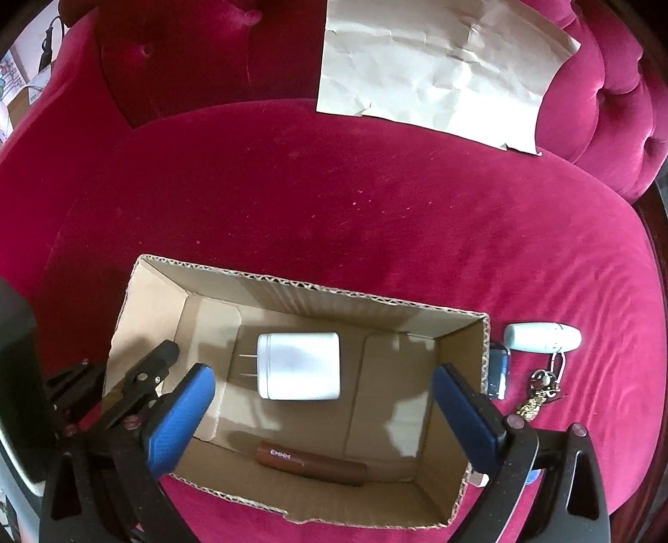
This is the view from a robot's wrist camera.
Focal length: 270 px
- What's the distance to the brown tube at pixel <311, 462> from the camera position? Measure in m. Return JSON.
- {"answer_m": 0.132}
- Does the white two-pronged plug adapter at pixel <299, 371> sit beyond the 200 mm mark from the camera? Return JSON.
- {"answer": false}
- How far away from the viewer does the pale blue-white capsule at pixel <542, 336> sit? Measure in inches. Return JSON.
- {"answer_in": 6.1}
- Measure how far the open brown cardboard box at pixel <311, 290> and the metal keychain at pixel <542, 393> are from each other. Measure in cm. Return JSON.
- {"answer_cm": 20.6}
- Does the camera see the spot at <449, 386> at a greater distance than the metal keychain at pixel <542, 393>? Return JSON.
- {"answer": false}
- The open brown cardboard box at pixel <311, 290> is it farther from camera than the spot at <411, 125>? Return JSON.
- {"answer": false}
